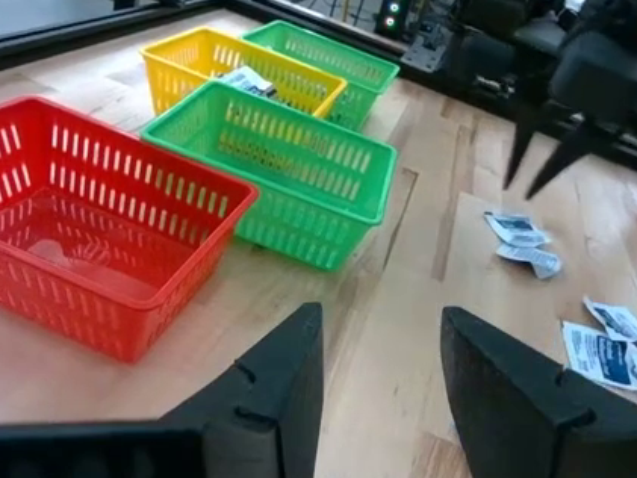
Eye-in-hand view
(1) For the white printed packet at (x=515, y=229), what's the left/right correction for the gripper?
Solution: 0.152 m to the right
(2) If we only count the gripper's forward direction, how far is the white printed packet at (x=515, y=229) from the fingertips?
Solution: 0.345 m
